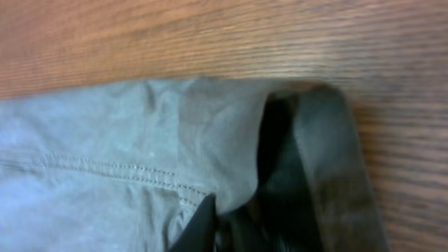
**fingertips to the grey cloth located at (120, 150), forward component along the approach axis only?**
52 mm.

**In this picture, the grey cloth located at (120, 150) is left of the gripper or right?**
Left.

